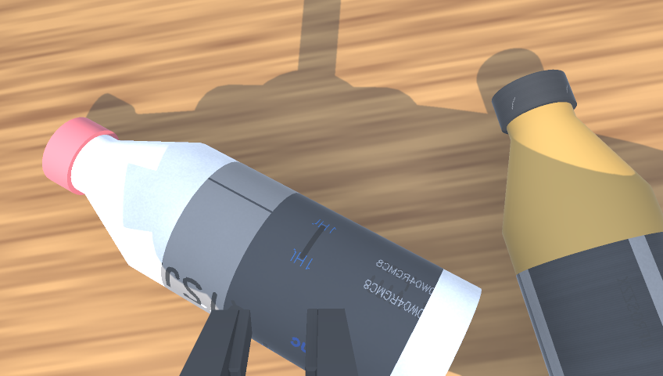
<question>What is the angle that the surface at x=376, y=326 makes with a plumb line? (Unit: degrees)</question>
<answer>85</answer>
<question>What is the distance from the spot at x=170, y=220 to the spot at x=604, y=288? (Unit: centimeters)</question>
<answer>14.8</answer>
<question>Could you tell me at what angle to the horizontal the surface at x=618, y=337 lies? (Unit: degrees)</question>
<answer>19</answer>
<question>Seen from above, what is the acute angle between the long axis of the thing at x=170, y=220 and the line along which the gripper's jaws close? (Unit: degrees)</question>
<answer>30</answer>
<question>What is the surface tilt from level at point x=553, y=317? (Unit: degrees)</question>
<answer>60</answer>
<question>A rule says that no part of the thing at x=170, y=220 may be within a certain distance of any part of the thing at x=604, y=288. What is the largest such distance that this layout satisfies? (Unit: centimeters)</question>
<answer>1.5</answer>
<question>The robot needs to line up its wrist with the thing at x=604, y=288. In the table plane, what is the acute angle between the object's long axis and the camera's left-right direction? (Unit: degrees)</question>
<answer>76</answer>
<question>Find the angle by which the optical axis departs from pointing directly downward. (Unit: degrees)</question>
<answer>17</answer>
